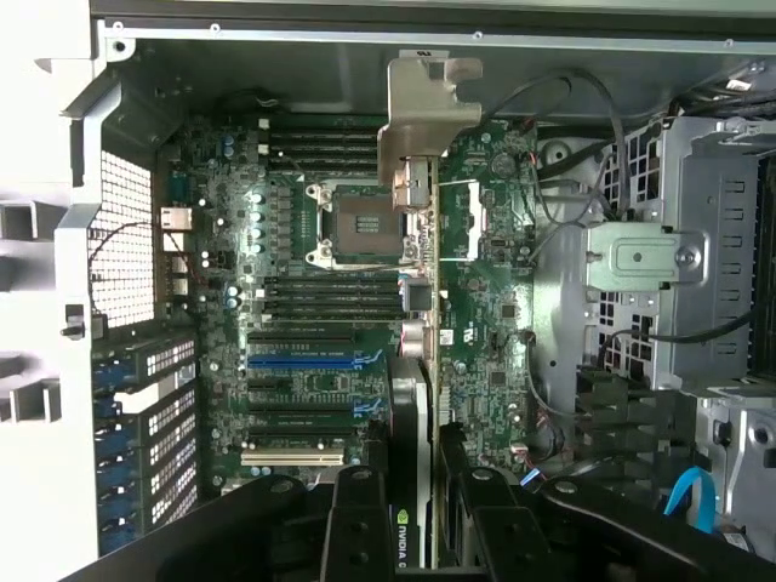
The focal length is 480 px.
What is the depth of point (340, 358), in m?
0.408
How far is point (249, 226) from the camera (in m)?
0.400
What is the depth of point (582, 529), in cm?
9.3
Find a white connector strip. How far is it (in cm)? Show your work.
Pixel: (292, 458)
Edge pixels: (241, 458), (342, 458)
Apparent size = 342 - 241 = 101 px
Actual size ~ 8.5 cm
Depth = focal length * actual size / apparent size = 480 * 8.5 / 101 = 40.4 cm
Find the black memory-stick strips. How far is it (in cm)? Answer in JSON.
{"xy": [327, 297], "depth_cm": 40.5}
